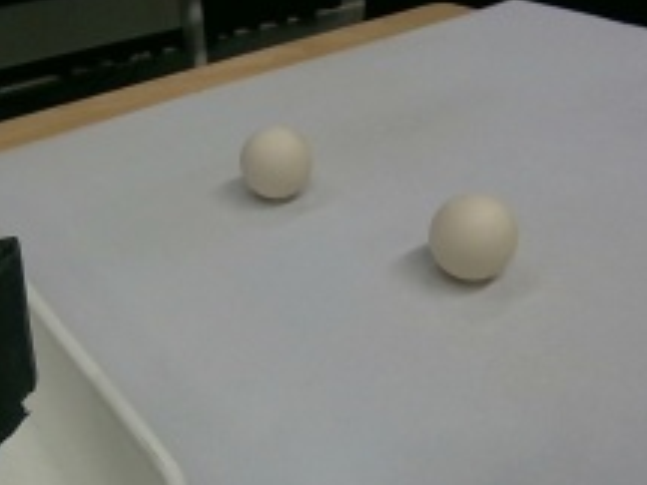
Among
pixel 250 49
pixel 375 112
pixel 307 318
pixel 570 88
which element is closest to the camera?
pixel 307 318

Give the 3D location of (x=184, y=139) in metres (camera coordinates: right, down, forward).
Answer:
(-0.092, -0.068, 0.424)

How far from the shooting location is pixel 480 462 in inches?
8.84

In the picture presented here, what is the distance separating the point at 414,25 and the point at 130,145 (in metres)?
0.39

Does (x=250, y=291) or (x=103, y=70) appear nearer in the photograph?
(x=250, y=291)

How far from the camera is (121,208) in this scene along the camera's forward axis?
353 mm

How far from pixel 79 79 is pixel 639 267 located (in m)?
2.10

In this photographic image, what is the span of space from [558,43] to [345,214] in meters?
0.35

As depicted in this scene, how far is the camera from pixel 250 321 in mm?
280

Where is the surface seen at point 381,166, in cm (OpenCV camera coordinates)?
(3.5, -4.7, 40.0)

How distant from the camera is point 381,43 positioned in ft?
1.94

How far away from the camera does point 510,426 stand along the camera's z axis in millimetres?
237

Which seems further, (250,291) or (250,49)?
(250,49)

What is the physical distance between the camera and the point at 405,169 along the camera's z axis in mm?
396

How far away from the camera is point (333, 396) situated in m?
0.25

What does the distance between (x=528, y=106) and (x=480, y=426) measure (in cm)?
30.7

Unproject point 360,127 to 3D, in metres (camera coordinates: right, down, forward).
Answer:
(0.025, -0.079, 0.445)

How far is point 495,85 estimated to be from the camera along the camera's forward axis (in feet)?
1.67

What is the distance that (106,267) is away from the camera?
0.31 metres

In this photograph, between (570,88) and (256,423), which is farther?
(570,88)

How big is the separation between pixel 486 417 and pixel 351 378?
0.170ft

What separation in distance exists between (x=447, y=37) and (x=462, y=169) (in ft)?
0.84

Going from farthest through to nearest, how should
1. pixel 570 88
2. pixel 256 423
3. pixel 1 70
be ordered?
pixel 1 70 > pixel 570 88 > pixel 256 423
